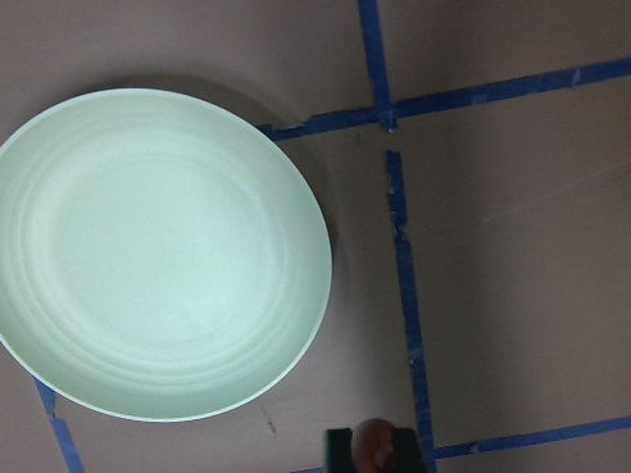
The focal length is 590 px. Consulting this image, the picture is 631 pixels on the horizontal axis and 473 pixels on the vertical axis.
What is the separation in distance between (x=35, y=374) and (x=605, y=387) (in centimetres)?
36.4

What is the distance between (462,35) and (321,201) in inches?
4.68

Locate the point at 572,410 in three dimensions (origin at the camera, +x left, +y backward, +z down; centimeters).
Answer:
(-17.6, -40.2, 12.0)

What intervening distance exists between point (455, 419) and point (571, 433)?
0.08 meters

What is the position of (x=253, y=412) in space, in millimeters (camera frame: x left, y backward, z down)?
(42, -395, 118)

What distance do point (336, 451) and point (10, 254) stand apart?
273 millimetres

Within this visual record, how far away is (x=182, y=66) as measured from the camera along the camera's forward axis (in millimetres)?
323

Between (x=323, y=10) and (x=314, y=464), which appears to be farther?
(x=314, y=464)

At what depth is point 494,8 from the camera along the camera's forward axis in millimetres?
318

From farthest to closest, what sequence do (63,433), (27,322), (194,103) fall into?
1. (63,433)
2. (27,322)
3. (194,103)

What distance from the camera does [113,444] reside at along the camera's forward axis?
40.0cm

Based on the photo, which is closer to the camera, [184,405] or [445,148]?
[445,148]

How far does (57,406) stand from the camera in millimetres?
390

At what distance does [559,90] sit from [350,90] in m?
0.12

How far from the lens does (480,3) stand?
1.040 feet

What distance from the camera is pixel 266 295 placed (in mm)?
362

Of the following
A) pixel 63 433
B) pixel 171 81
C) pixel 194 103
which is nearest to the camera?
pixel 194 103

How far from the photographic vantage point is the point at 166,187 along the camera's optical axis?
34.0cm

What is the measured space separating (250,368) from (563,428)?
0.729 feet

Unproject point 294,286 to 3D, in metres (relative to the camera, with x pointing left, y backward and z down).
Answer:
(0.013, -0.356, 0.030)

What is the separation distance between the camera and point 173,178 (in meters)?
0.34

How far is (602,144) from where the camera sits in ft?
1.12

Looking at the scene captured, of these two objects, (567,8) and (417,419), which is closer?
(567,8)
